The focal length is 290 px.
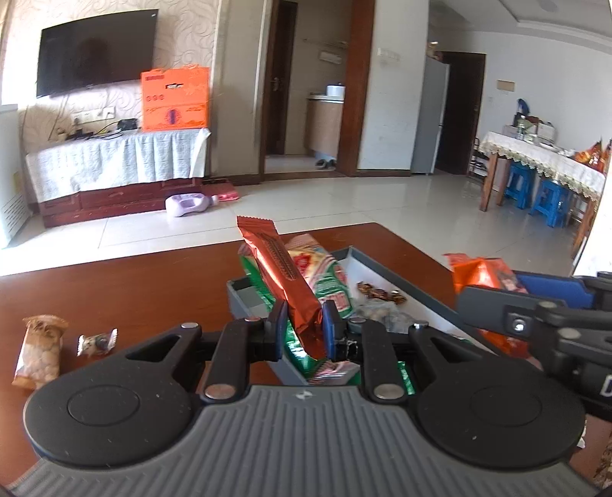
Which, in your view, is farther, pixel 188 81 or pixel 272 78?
pixel 272 78

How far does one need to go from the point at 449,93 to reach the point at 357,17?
248.6cm

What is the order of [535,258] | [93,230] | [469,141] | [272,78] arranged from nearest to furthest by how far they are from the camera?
[93,230] < [535,258] < [272,78] < [469,141]

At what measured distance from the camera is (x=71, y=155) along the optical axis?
121.2 cm

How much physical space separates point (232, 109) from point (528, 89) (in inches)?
159.25

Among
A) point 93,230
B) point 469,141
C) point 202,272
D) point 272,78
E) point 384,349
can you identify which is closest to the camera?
point 384,349

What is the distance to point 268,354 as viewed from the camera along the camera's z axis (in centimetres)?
10.0

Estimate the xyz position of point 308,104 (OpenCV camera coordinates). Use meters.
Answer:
(0.018, -1.771, 3.519)

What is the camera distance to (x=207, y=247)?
0.415m

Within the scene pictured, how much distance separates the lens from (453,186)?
310.3cm

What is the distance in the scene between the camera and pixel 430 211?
2.135 metres

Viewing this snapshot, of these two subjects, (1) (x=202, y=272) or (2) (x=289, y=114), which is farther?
(2) (x=289, y=114)

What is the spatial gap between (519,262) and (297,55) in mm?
3379

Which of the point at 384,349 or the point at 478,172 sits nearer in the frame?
the point at 384,349

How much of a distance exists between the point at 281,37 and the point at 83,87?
8.319ft

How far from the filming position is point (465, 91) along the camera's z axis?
11.964ft

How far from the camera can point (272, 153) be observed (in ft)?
11.969

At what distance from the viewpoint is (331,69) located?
3443 mm

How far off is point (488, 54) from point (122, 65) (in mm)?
4837

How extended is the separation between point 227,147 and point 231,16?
106.4cm

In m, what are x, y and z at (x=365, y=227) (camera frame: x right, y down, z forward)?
(0.111, -0.019, 0.540)

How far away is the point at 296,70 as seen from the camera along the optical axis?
326.1cm

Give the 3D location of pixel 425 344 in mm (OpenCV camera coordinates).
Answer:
(38, 34, 81)
